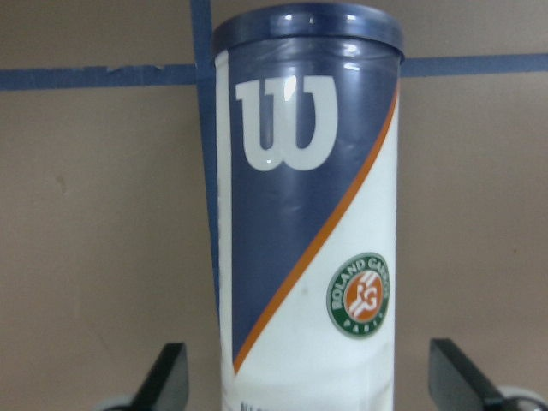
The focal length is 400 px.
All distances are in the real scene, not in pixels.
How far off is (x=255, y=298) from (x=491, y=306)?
161 mm

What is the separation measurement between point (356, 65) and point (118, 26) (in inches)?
4.96

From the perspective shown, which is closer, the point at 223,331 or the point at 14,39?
the point at 223,331

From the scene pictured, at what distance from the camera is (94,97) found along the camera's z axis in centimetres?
19.3

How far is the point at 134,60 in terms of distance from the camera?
0.636 ft

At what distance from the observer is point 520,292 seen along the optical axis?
232mm

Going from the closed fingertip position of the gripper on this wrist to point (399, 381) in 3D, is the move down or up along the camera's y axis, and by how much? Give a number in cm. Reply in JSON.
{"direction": "down", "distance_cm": 4.1}

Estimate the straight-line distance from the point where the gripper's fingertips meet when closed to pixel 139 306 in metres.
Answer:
0.09

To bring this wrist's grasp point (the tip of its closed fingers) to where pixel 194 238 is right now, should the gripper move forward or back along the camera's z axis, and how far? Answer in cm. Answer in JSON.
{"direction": "forward", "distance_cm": 4.3}

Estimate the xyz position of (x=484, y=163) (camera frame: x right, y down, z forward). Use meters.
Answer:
(0.118, -0.025, 0.224)

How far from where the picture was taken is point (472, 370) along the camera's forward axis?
12.0 cm

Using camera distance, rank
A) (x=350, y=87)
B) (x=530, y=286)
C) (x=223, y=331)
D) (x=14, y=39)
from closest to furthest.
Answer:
(x=350, y=87) < (x=223, y=331) < (x=14, y=39) < (x=530, y=286)

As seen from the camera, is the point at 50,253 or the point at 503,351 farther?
the point at 503,351

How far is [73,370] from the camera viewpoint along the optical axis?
20.0cm

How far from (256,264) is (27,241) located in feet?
0.41

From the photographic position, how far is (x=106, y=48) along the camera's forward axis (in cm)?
19.2

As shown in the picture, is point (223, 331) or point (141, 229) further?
point (141, 229)

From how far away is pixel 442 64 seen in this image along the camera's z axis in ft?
0.71

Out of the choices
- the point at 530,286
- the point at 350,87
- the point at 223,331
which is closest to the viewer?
the point at 350,87

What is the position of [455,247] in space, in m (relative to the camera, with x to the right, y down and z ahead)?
(0.102, 0.023, 0.224)

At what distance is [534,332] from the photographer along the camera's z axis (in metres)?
0.23

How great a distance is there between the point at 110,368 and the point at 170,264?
61mm

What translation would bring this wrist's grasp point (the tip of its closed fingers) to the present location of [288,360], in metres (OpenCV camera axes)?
(-0.008, -0.004, -0.022)

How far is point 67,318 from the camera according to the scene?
19.8 centimetres

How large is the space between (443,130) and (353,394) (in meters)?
0.15

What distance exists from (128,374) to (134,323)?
0.089 feet

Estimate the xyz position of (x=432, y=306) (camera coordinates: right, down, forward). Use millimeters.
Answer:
(89, 56, 225)
